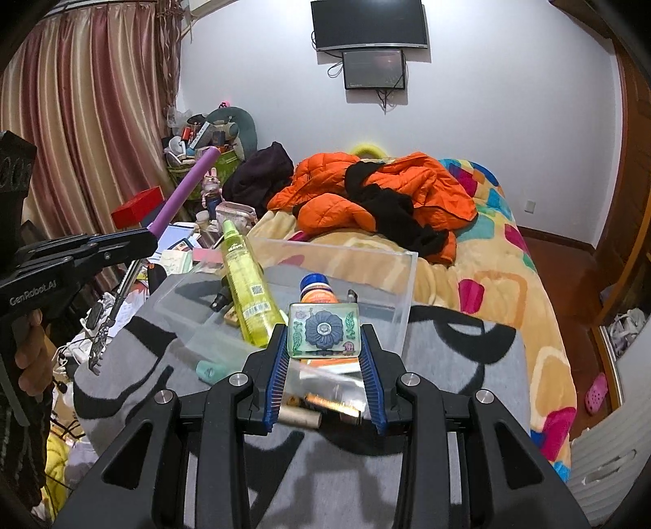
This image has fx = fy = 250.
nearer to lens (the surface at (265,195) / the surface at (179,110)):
the surface at (265,195)
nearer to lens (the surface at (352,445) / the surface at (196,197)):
the surface at (352,445)
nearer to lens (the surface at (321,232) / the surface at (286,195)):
the surface at (321,232)
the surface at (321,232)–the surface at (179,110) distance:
2104 millimeters
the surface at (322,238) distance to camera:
602 millimeters
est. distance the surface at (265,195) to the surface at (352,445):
1040 millimeters
